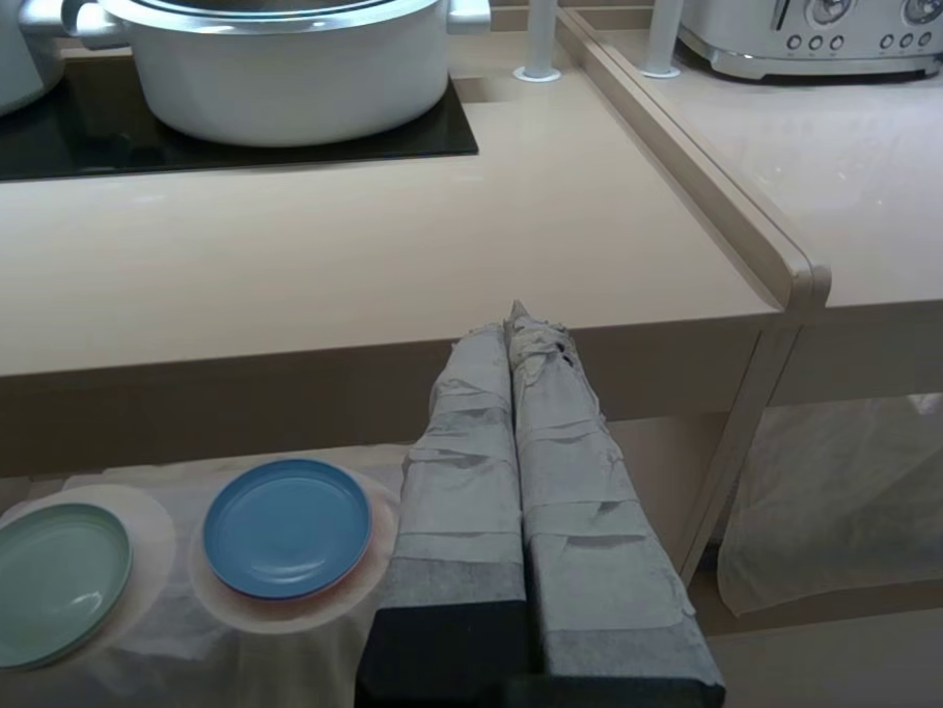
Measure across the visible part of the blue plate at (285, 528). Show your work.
Actual span: about 19.1 cm
Edge pixels: (203, 528), (370, 528)
Apparent span = 370 - 203 = 167 px
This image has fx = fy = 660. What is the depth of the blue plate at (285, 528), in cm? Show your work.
Depth = focal length * actual span / apparent span = 660 * 19.1 / 167 = 75.5 cm
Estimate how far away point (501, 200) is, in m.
0.539
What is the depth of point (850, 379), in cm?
48.5
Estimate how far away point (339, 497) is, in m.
0.800
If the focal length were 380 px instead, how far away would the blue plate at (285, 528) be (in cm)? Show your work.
Depth = focal length * actual span / apparent span = 380 * 19.1 / 167 = 43.5 cm
